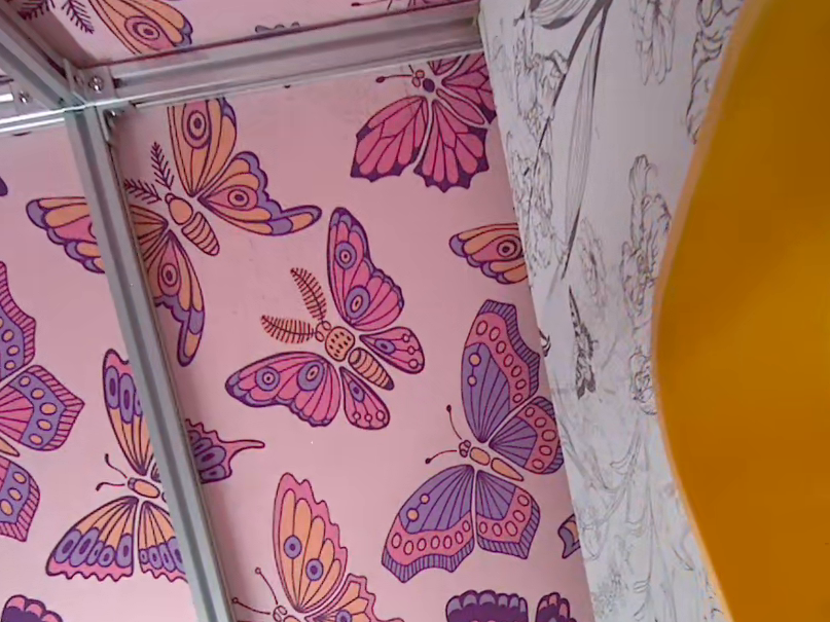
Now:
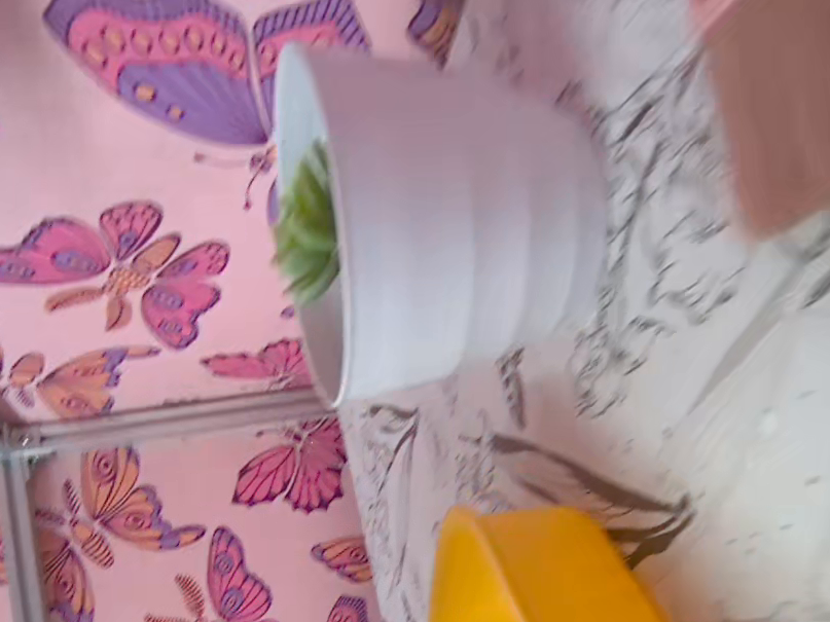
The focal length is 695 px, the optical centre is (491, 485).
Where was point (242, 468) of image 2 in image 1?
[361, 128]
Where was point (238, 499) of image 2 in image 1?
[357, 171]
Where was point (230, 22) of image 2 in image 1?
out of view
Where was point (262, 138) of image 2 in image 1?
out of view
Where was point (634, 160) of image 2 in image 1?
out of view
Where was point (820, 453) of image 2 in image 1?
out of view
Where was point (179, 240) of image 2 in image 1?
out of view
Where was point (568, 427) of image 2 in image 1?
out of view
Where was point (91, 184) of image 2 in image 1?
out of view
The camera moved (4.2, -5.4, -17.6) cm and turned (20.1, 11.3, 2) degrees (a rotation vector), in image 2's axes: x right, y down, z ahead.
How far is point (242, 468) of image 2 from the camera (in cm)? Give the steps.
Same point in image 1: (361, 128)
Lens distortion: small, but non-square pixels can throw off triangulation
Depth by eye ≈ 92.1 cm
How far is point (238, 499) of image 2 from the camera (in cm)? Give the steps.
Same point in image 1: (357, 171)
Lens distortion: small, but non-square pixels can throw off triangulation
Depth by eye ≈ 91.2 cm
